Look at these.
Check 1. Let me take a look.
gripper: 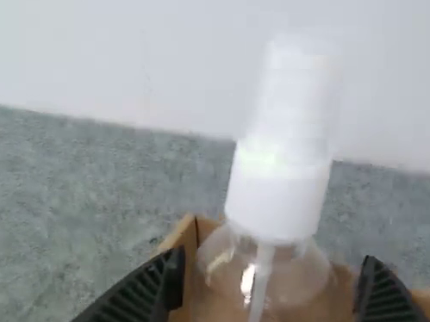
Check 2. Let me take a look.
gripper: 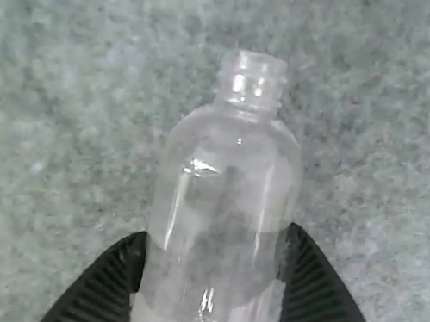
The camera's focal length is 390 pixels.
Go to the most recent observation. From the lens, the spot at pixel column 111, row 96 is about 12.9cm away.
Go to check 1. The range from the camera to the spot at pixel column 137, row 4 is 38.5cm.
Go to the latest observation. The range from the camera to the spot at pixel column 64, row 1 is 12.5cm.
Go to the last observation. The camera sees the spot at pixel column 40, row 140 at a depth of 13.0cm.
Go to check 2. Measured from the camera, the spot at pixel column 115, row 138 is 13.1cm away.
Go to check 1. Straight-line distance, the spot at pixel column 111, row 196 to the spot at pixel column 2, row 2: 23.5cm.
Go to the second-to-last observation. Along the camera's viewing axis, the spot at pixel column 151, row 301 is 10.3cm out.
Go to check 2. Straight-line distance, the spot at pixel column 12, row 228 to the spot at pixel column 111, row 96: 5.6cm.
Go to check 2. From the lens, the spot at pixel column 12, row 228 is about 13.3cm away.
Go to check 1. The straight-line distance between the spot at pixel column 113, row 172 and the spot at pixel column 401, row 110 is 29.3cm.
